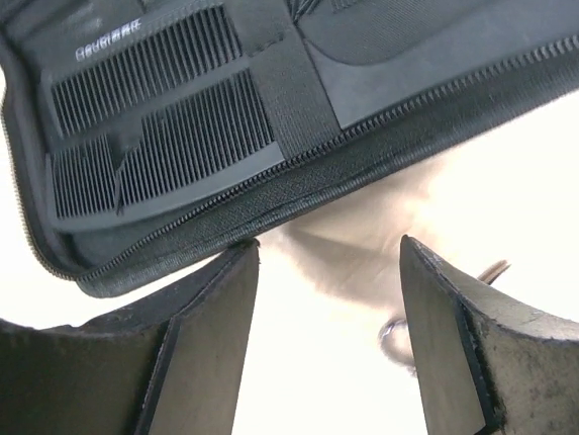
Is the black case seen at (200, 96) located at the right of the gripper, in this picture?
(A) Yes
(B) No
B
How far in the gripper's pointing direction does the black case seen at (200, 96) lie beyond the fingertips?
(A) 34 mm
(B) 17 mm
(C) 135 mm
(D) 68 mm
A
